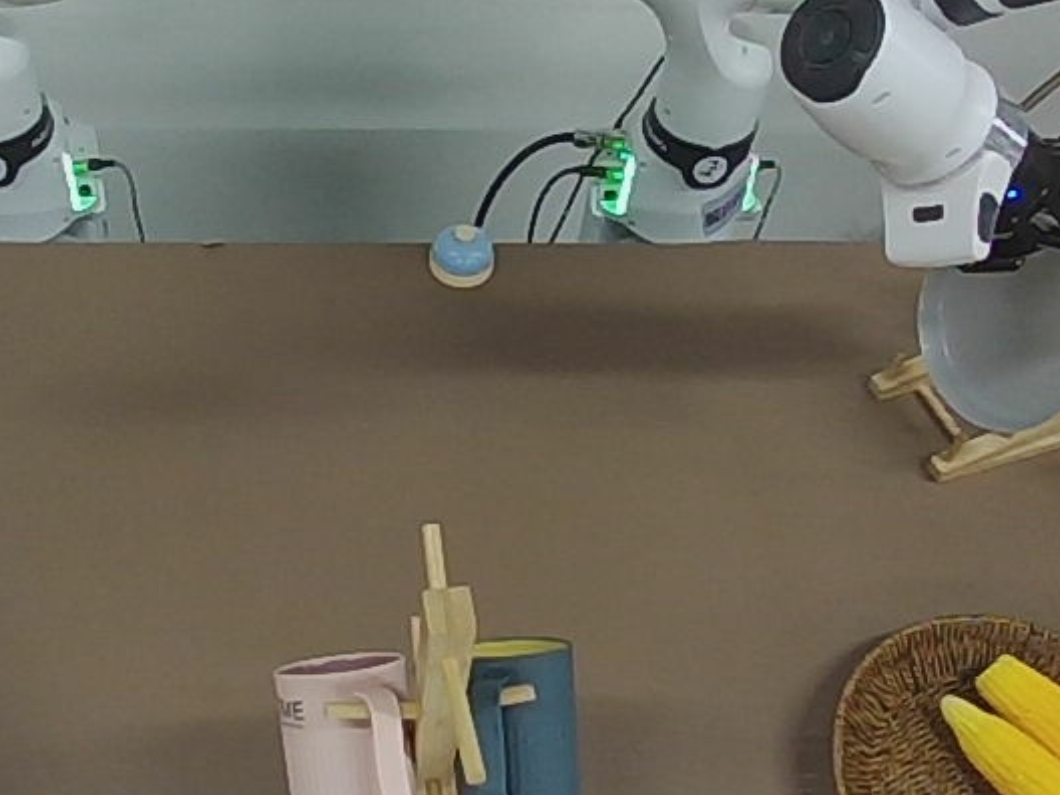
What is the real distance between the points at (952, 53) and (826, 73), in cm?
8.5
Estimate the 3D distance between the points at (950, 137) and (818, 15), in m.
0.12
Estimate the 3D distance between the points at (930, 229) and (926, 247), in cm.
1.2
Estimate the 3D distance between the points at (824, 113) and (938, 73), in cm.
6.8
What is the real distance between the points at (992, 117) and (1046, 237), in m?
0.19
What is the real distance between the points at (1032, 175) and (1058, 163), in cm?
5.2
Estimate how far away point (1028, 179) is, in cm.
84.7
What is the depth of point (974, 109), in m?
0.79
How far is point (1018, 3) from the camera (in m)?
0.75
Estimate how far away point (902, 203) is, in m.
0.85
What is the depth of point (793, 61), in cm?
76.7
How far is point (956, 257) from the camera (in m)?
0.82
